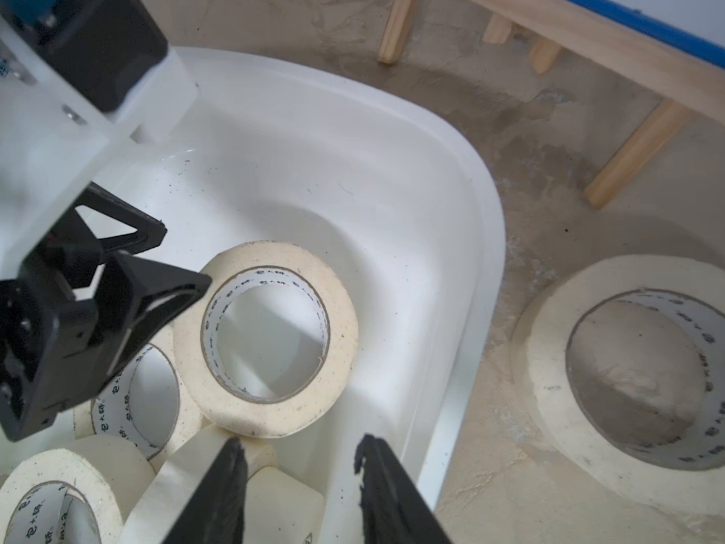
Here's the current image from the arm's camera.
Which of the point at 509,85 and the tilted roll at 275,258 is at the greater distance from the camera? the point at 509,85
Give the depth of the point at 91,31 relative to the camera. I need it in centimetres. 8.6 centimeters
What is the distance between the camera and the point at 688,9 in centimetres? 17.6 centimeters
